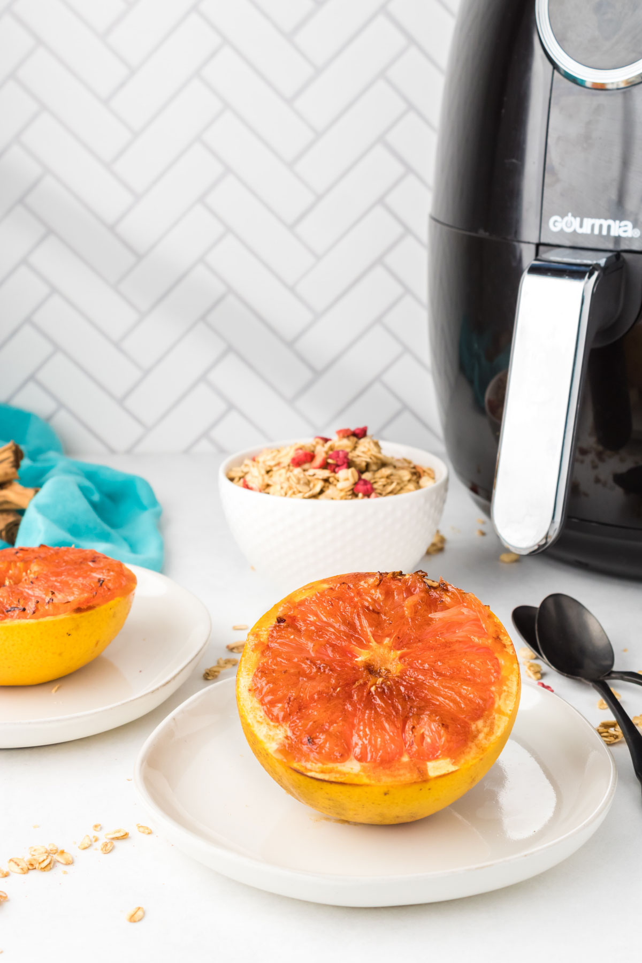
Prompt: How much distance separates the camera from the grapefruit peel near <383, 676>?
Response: 52.2 cm

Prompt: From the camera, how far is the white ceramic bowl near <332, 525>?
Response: 71.2 cm

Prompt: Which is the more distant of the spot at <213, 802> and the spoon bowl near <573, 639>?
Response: the spoon bowl near <573, 639>

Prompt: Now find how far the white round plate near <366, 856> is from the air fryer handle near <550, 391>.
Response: 21.5 cm

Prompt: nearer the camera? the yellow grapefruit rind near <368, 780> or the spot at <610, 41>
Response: the yellow grapefruit rind near <368, 780>

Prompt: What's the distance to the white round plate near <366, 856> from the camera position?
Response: 49.4 cm

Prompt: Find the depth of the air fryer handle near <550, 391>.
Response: 58.4 cm

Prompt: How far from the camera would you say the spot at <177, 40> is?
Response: 96.3 cm

